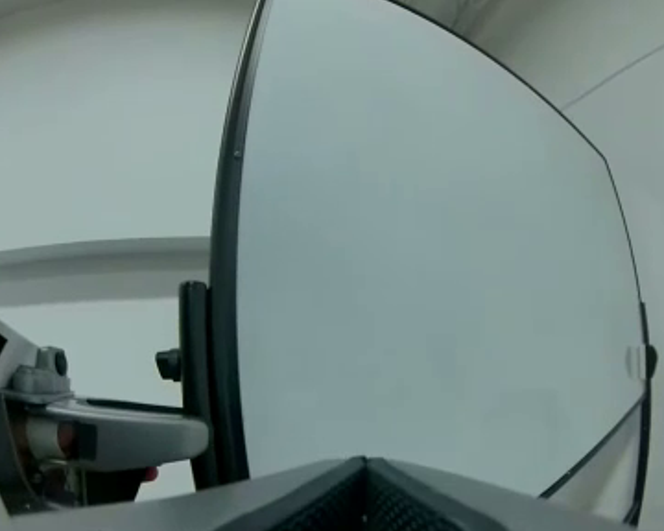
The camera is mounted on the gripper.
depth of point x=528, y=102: 53.8 cm
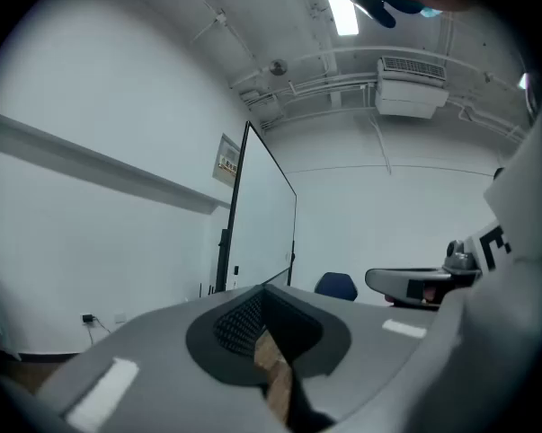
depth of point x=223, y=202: 137.8 cm
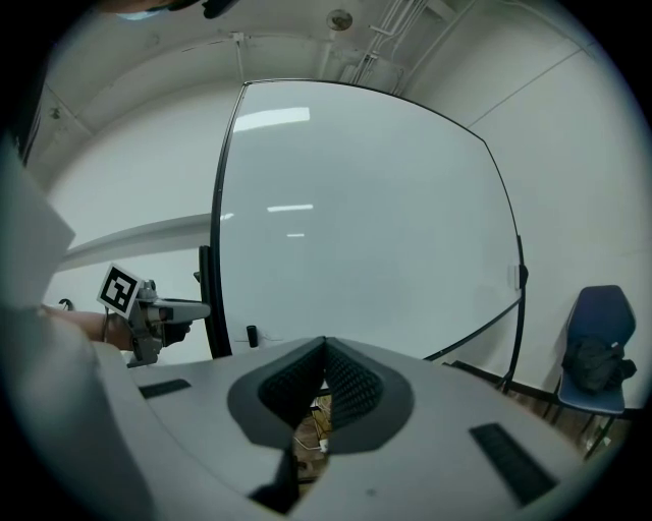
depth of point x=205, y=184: 70.2 cm
